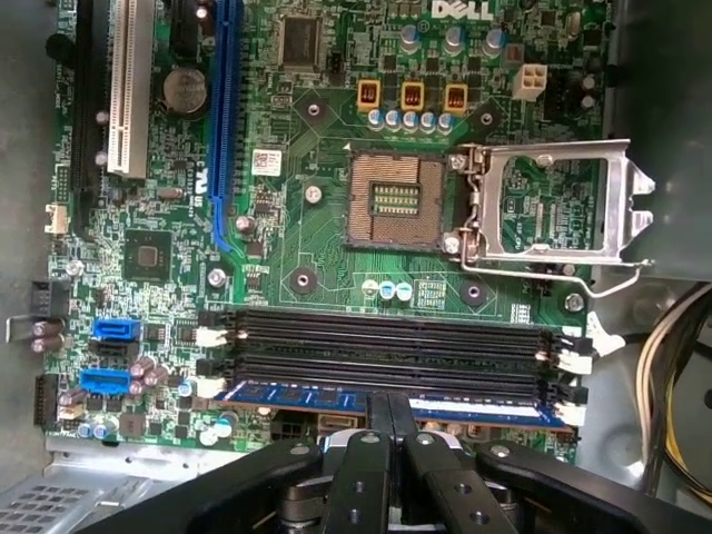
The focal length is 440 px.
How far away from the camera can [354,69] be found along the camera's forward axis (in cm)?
19.1

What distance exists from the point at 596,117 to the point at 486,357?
0.11m

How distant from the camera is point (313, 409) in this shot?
0.17 metres

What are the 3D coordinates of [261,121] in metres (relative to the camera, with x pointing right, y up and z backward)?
(-0.042, 0.066, -0.194)

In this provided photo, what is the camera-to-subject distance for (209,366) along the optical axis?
0.587 ft

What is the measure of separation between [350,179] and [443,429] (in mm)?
112

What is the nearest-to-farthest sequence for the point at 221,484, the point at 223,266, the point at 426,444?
the point at 221,484 < the point at 426,444 < the point at 223,266

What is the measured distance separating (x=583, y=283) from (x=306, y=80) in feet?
0.47

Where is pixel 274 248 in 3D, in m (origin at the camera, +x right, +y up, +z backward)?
(-0.037, 0.010, -0.196)

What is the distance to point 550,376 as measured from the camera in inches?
7.25

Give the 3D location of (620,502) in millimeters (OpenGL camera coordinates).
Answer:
(51, -45, -84)

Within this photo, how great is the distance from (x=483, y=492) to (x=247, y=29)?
0.654 feet

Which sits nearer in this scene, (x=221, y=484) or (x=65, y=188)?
(x=221, y=484)

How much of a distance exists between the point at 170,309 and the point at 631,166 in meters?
0.20

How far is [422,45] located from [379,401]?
0.491ft

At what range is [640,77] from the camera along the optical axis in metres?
0.18

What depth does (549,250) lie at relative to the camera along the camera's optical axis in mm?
175

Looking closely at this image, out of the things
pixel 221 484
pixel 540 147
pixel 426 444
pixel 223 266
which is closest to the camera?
pixel 221 484

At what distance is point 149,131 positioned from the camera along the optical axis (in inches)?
7.77

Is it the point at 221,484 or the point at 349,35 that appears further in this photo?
the point at 349,35

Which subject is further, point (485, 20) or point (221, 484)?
point (485, 20)

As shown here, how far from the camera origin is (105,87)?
0.622 ft

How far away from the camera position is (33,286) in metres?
0.19
